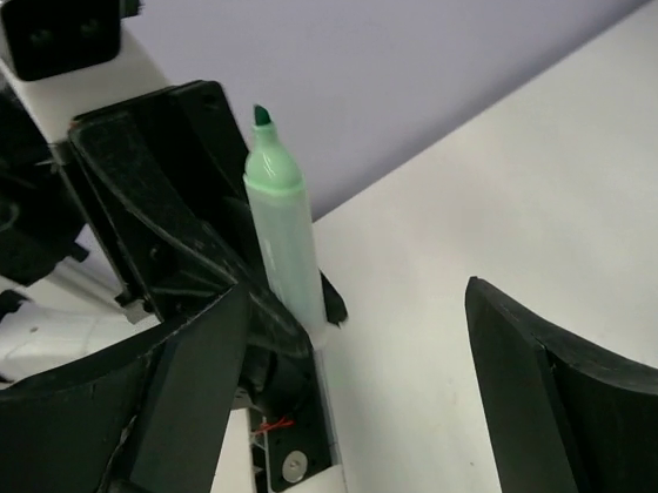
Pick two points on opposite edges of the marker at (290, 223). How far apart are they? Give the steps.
Physical size ≈ 2.1 cm
Opposite edges: (256, 232), (310, 219)
Size in pixels = √((310 − 256)² + (232 − 219)²) = 56 px
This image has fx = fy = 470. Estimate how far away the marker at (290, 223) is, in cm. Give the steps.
Distance from the camera = focal length × physical size / size in pixels = 470 × 2.1 / 56 = 17.6 cm
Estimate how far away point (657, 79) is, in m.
0.53
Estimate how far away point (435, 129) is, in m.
0.69
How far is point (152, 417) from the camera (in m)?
0.08
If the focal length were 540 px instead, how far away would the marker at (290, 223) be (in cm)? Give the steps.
Distance from the camera = focal length × physical size / size in pixels = 540 × 2.1 / 56 = 20.2 cm
